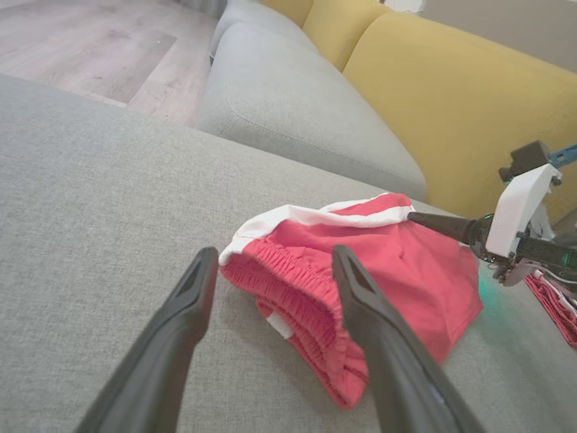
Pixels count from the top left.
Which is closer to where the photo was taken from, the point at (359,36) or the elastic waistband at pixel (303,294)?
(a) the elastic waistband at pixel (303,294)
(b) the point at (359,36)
a
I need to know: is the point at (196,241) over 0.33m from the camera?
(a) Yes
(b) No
b
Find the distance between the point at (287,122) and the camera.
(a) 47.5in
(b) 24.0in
b
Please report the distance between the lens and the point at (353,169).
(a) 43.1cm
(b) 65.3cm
b
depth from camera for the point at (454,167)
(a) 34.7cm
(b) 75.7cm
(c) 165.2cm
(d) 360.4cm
b
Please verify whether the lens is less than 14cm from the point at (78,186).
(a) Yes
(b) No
b
